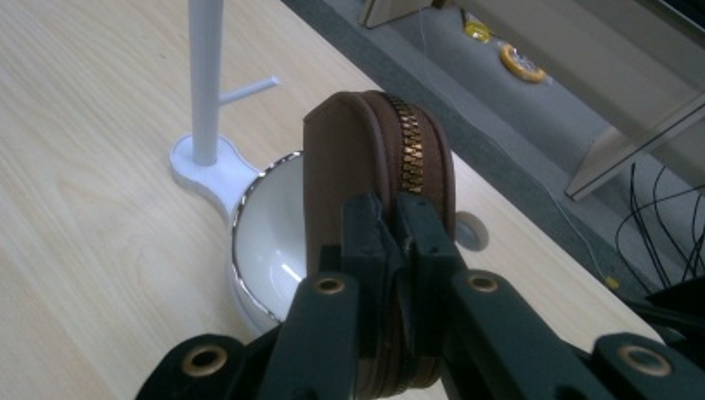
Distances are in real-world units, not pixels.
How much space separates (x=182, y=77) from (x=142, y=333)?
0.26 meters

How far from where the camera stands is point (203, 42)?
9.17 inches

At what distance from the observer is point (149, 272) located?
11.05 inches

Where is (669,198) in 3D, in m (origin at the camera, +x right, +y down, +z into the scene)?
(1.513, -0.009, 1.797)

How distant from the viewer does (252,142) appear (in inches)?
14.87

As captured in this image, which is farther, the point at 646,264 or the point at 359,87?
the point at 646,264

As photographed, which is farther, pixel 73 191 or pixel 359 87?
pixel 359 87

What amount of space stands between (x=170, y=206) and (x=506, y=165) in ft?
4.98

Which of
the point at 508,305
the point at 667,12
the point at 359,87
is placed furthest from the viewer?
the point at 667,12

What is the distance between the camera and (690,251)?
1.66 meters

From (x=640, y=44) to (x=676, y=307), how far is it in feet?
2.77

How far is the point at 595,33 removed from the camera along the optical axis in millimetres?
1278

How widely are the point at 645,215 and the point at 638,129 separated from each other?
0.57 meters

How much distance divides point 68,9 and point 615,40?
4.915 feet

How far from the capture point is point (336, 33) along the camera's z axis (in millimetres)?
1681

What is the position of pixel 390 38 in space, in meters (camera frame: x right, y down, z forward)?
(0.183, -0.776, 1.807)

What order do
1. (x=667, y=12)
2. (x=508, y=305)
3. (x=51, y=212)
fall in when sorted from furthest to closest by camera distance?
1. (x=667, y=12)
2. (x=51, y=212)
3. (x=508, y=305)

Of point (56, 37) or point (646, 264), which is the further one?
point (646, 264)

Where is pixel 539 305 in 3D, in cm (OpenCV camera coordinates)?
(19.3, 10.9, 38.9)

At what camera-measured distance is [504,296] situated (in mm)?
69

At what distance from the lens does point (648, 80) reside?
1.25 metres

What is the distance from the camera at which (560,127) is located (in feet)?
6.26

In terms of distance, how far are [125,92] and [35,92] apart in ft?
0.23
